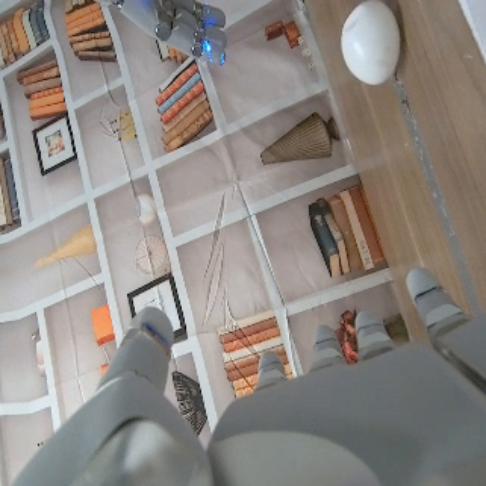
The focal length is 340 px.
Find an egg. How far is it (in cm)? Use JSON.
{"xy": [370, 31], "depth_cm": 26.3}
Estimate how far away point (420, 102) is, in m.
0.271
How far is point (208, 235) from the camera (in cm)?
60.6
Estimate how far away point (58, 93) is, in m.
0.742
